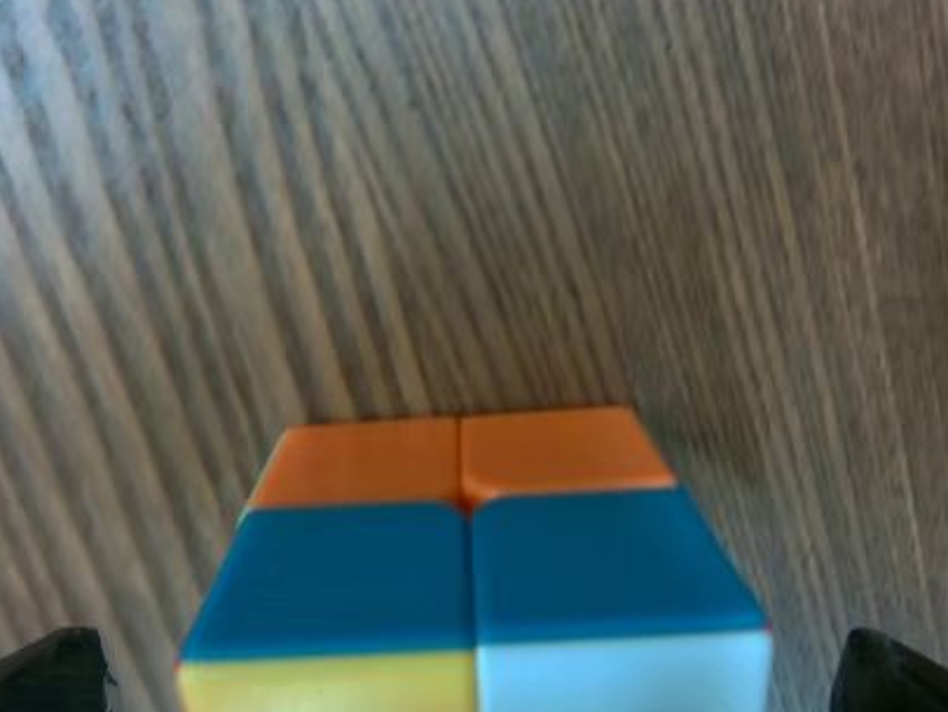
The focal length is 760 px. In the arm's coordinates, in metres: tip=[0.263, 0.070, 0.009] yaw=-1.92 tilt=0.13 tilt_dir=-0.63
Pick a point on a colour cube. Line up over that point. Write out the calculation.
Colour cube: pixel (476, 649)
Spot straight below the gripper: (462, 571)
Error right in the image ≈ 0.000 m
Error up in the image ≈ 0.021 m (as if seen from straight overhead; perspective puts the point's pixel below the landing spot)
Image right, in the arm's axes = (cos(yaw), sin(yaw)) = (cos(-1.92), sin(-1.92)) = (-0.342, -0.940)
Image up, in the arm's axes = (-sin(yaw), cos(yaw)) = (0.940, -0.342)
Move = error right × image right + error up × image up = 0.000 × (-0.342, -0.940) + 0.021 × (0.940, -0.342) = (0.020, -0.007) m
Target = tip + move = (0.263, 0.070) + (0.020, -0.007) = (0.283, 0.063) m
Distance to move = √(0.020² + (-0.007)²) = 0.021 m
Lined up already (within 0.02 m)? 0.021 ≥ 0.02, so no
